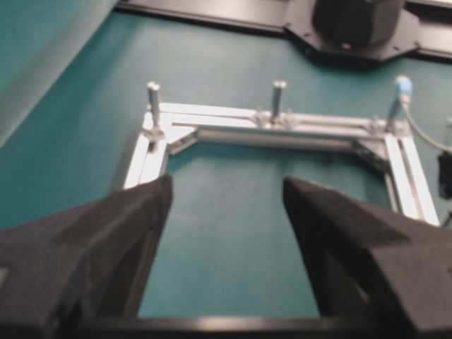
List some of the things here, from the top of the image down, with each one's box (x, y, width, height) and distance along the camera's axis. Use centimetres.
- blue plastic cap: [396, 76, 17, 21], 46.6 cm
- metal rod: [271, 81, 16, 43], 48.0 cm
- metal rod: [147, 82, 13, 47], 47.3 cm
- metal rod: [385, 98, 15, 35], 48.9 cm
- silver aluminum frame: [124, 103, 316, 123], 51.7 cm

